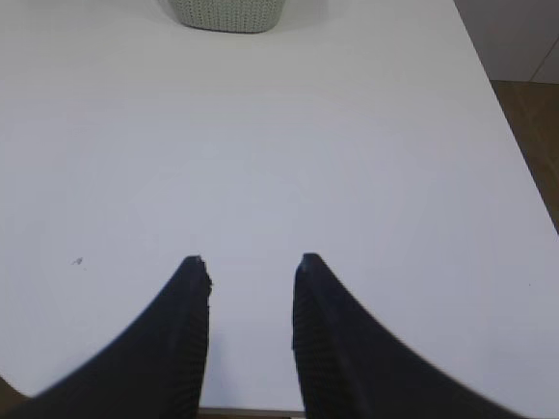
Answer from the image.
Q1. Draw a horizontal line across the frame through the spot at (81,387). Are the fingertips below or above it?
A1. above

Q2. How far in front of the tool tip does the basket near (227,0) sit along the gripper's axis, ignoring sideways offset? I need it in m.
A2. 0.442 meters

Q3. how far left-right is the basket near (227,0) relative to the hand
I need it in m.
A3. left: 0.014 meters

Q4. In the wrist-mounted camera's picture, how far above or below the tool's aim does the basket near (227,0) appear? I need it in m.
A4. up: 0.027 meters

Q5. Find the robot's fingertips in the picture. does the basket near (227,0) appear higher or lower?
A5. higher

